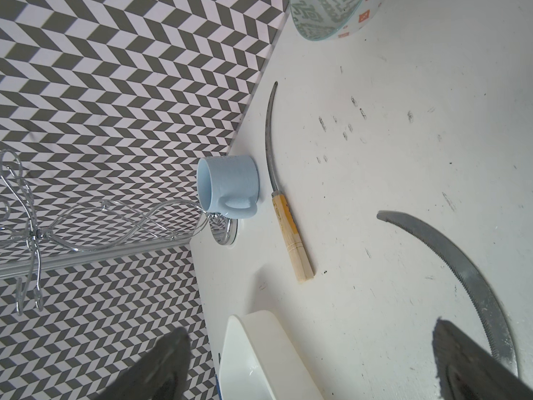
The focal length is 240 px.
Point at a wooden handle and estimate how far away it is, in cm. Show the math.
Position in the image: (289, 230)
Opposite edges: (278, 194), (306, 279)
Size in the image = √((306 − 278)² + (279 − 194)²) = 89 px
Real size ≈ 11.7 cm
Depth = focal length × real size / size in the image = 240 × 11.7 / 89 = 31.6 cm
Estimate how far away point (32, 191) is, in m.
0.494
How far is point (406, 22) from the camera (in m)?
0.200
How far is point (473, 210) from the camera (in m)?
0.178
